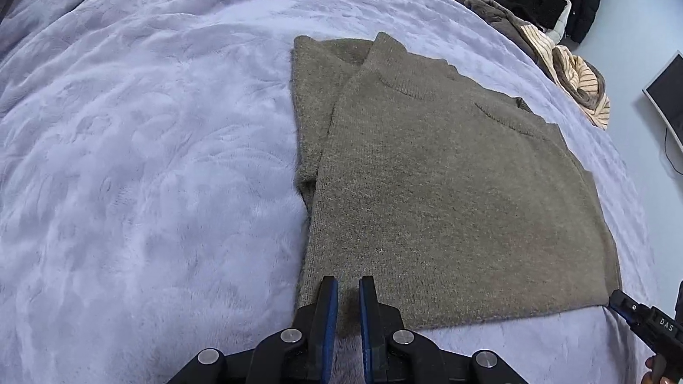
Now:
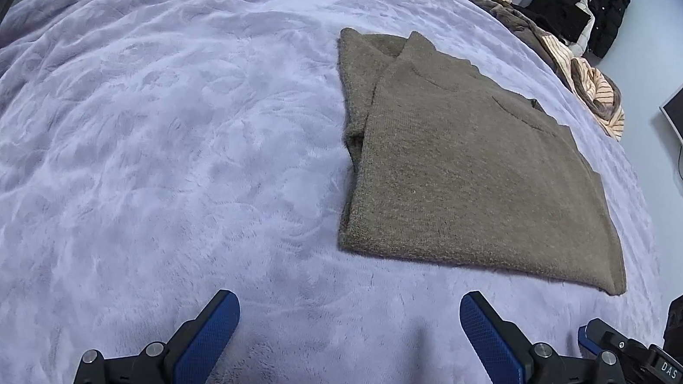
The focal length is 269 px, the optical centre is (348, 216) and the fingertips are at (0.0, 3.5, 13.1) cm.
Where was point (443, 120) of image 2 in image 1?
[417, 148]
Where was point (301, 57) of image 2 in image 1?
[246, 78]
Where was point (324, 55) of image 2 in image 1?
[274, 72]
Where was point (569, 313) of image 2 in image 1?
[566, 349]
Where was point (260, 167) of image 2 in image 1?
[196, 238]
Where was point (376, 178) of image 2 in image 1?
[330, 246]
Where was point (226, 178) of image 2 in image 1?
[161, 254]
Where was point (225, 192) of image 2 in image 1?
[162, 273]
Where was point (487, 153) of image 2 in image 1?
[473, 180]
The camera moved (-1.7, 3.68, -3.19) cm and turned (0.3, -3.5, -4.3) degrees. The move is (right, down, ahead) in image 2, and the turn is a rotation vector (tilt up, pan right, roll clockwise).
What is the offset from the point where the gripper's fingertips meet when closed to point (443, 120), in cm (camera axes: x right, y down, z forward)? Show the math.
Match in image 1: (417, 148)
Lens distortion: too large to triangulate
Depth ≈ 22.1 cm
Right of the camera ≈ 8.5 cm
Down from the camera ≈ -8.6 cm
Offset = (right, down, depth) - fingertips = (8.5, -8.6, 22.1) - (0.0, 3.5, 13.1) = (8.5, -12.1, 9.0) cm
Would closing now pinch that exact spot? no
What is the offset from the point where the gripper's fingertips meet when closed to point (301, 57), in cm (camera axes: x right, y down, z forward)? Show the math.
Match in image 1: (246, 78)
Lens distortion: too large to triangulate
Depth ≈ 22.3 cm
Right of the camera ≈ -4.5 cm
Down from the camera ≈ -15.2 cm
Offset = (right, down, depth) - fingertips = (-4.5, -15.2, 22.3) - (0.0, 3.5, 13.1) = (-4.5, -18.7, 9.2) cm
Would closing now pinch that exact spot? no
